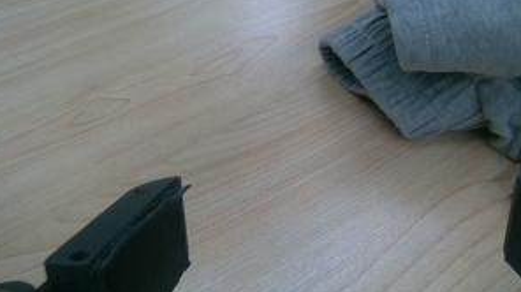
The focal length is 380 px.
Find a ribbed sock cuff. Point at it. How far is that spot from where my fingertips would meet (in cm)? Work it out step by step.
Where the fingertips would meet: at (339, 197), depth ≈ 11.4 cm
Ribbed sock cuff: at (391, 76), depth ≈ 19.9 cm
Ahead = object depth − fingertip depth = 19.9 − 11.4 = 8.5 cm
Right of the fingertips ≈ 3.4 cm
Down from the fingertips ≈ -5.7 cm
Distance = √(ahead² + right² + down²) = √(8.5² + 3.4² + (-5.7)²) = 10.8 cm
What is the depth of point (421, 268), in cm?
16.9
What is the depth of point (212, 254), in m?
0.167
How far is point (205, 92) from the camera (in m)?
0.217
